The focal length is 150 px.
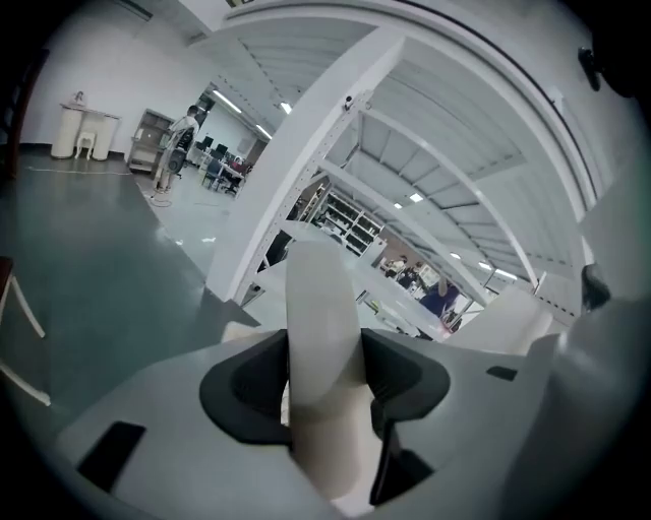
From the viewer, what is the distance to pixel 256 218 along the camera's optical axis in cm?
79.8

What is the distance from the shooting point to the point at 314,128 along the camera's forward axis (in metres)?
0.637

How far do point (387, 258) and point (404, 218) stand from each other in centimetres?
506.8

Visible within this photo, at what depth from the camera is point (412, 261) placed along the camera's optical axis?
206.17 inches

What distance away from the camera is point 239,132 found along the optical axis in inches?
175.82

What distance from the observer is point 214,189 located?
4052 millimetres

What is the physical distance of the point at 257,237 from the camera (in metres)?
0.880

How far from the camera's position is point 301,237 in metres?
0.892

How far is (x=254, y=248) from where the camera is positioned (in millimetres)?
936

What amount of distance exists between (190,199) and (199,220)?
964 millimetres

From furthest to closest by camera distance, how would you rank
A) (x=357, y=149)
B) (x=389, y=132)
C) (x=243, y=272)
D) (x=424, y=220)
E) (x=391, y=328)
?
(x=424, y=220), (x=391, y=328), (x=357, y=149), (x=243, y=272), (x=389, y=132)

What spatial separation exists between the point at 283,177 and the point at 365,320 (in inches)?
52.07

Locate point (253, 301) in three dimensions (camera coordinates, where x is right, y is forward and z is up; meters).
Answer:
(-0.723, 1.474, -0.465)

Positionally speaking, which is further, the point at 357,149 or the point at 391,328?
the point at 391,328

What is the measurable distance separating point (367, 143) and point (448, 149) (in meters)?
1.453

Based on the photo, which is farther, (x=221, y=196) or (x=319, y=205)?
(x=221, y=196)

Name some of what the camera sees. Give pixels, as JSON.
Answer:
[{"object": "white handset", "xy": [321, 304]}]

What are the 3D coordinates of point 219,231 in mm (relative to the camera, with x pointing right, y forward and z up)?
(-1953, 2530, 476)
